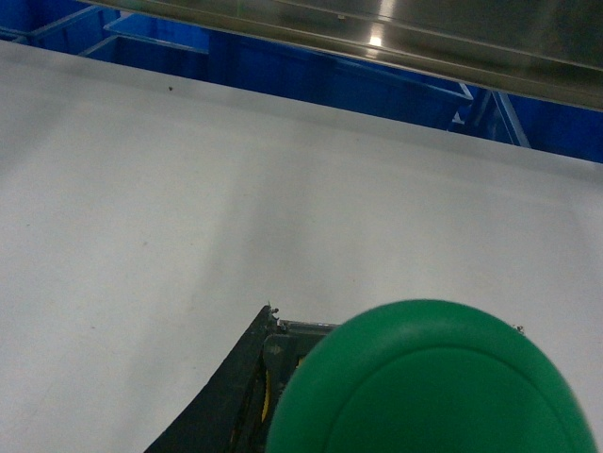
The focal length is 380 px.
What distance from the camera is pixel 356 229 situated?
1.037 ft

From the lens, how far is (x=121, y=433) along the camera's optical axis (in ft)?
0.674

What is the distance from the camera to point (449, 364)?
2.33 inches

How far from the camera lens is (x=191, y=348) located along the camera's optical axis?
239mm

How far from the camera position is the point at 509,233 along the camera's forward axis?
1.118 ft

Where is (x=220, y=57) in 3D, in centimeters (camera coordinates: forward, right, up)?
(67.5, -15.6, 31.5)

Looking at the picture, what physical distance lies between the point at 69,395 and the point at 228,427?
204 mm

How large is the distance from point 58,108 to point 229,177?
0.609 feet

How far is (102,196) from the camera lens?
0.302 meters

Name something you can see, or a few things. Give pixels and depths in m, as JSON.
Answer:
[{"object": "green button", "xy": [434, 386], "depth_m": 0.058}, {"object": "steel rail", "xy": [424, 37], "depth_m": 0.316}, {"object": "white worktop", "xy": [189, 190], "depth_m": 0.317}]

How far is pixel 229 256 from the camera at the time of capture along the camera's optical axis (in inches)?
11.17

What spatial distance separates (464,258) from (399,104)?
0.460m

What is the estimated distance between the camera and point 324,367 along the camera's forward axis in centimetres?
6.1

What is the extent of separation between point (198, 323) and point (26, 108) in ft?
0.922

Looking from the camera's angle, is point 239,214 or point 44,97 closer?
point 239,214

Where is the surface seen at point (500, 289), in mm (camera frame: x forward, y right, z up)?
(303, 156, -45)

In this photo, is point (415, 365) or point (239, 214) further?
point (239, 214)

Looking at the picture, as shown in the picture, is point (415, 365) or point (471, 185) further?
point (471, 185)
